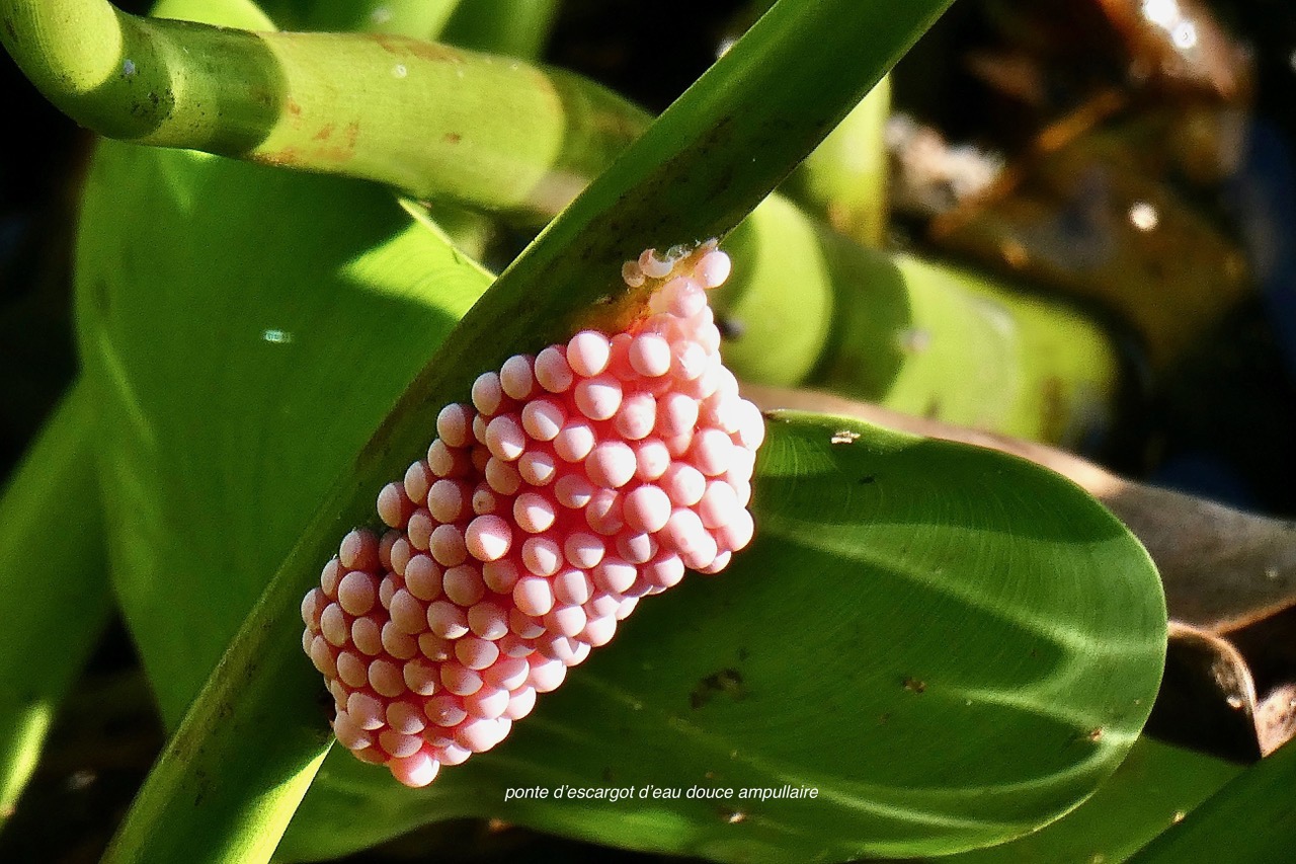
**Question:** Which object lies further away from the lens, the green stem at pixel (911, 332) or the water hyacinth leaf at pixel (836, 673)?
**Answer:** the green stem

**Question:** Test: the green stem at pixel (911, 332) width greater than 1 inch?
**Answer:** no

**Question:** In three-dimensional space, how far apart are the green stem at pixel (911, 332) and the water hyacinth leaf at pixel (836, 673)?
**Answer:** 58 millimetres

